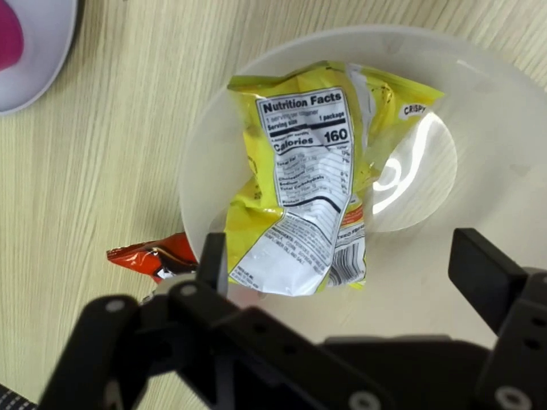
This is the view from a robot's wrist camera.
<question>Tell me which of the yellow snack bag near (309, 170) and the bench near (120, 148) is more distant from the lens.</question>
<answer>bench</answer>
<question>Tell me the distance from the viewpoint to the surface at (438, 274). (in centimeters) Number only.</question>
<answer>30.5</answer>
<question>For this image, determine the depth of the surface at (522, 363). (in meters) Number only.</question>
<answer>0.081</answer>
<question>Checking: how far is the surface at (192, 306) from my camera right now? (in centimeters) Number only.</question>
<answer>10.8</answer>
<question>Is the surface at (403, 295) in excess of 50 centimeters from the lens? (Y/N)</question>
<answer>N</answer>
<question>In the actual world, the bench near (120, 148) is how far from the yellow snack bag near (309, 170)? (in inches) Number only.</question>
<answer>7.6</answer>
